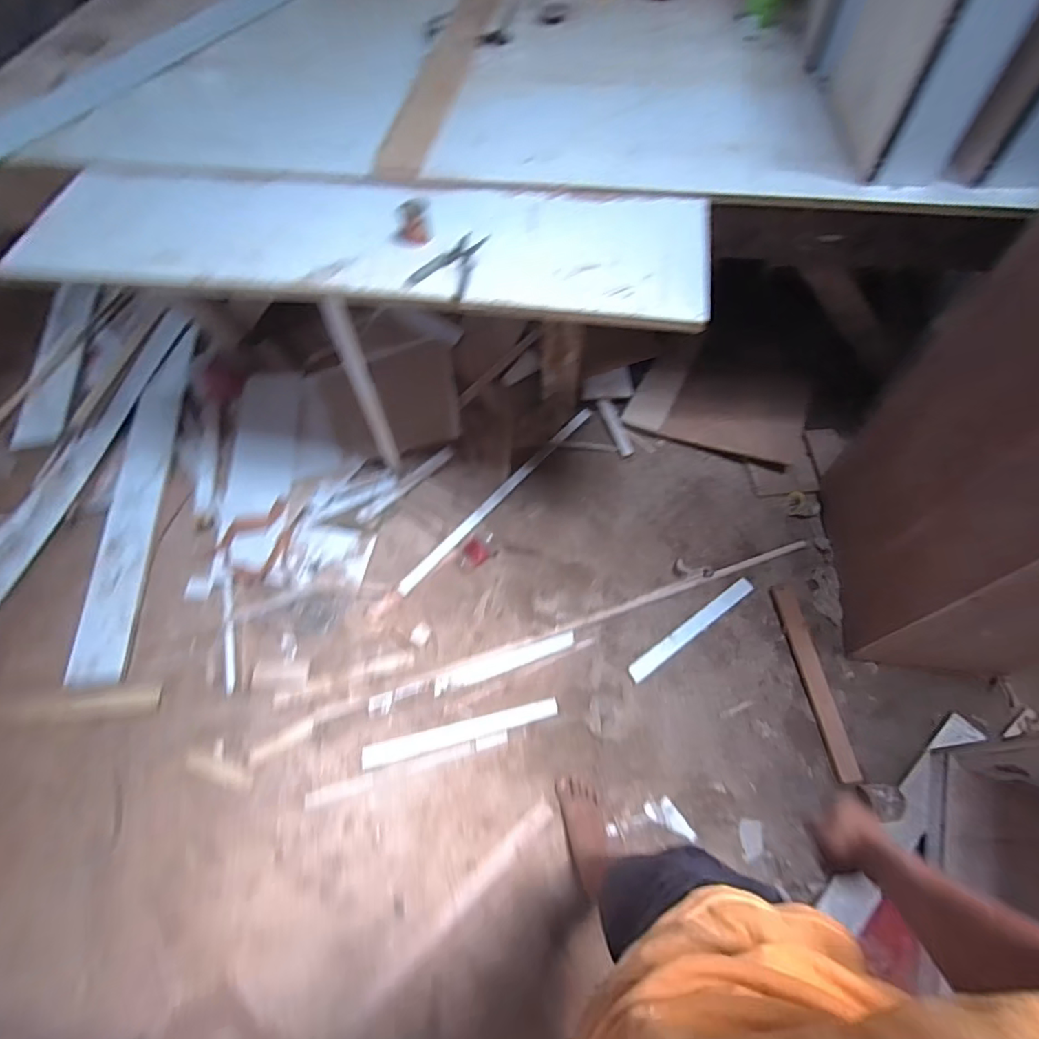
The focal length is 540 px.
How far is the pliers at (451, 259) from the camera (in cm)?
106.0
